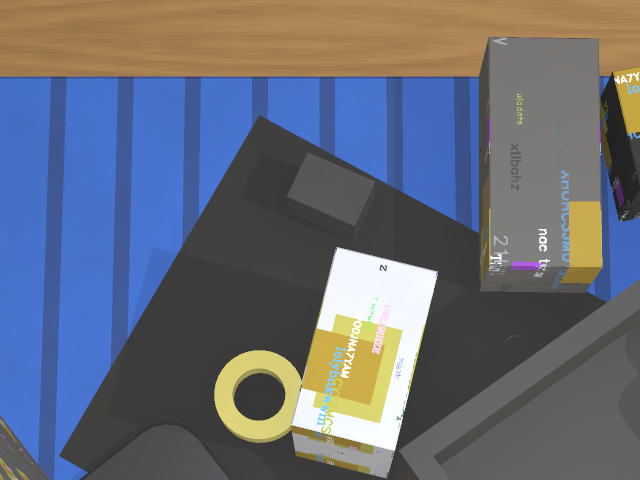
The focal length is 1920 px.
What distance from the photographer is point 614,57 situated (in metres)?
2.122

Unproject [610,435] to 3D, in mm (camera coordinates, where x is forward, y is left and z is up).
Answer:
(1171, -177, -119)

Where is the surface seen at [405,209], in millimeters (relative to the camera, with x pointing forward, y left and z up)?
(1206, -54, 19)

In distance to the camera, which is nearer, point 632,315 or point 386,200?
point 632,315

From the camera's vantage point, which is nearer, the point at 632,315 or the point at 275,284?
the point at 632,315

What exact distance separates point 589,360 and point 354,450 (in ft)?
0.627

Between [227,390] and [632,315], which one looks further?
[227,390]

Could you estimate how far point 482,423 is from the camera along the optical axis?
107.4 centimetres

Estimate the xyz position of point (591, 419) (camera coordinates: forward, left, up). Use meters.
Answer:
(1.174, -0.166, -0.110)

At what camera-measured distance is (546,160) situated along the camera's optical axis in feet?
3.710

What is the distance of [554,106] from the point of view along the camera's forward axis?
113.8cm

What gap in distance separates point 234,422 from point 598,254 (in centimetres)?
24.0

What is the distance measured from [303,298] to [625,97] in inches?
9.20

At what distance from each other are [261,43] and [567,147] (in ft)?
3.383

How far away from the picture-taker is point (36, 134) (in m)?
1.219

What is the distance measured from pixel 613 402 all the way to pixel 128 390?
0.298m

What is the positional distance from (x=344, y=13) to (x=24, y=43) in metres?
0.357

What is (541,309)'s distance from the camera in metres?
1.192

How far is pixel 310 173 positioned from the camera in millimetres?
1168

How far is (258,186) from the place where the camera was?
121.0 centimetres

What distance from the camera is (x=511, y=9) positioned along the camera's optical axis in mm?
2135
